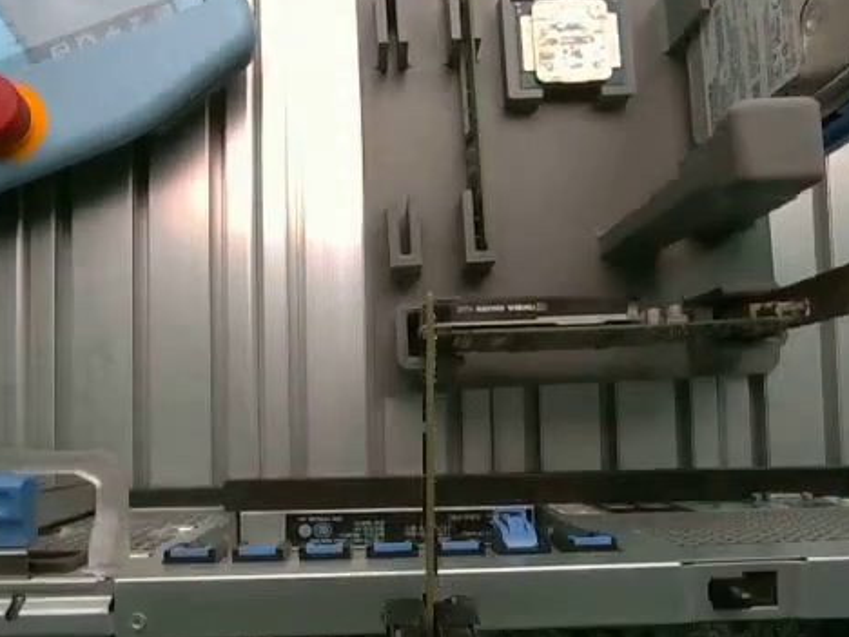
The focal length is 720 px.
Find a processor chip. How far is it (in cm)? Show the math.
Position in the image: (572, 29)
Opposite edges: (532, 40), (617, 40)
Apparent size = 617 − 532 = 85 px
Real size ≈ 4.3 cm
Distance = focal length × real size / apparent size = 720 × 4.3 / 85 = 36.4 cm
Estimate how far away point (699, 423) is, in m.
0.370
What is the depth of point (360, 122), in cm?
36.9
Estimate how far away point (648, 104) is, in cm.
36.8
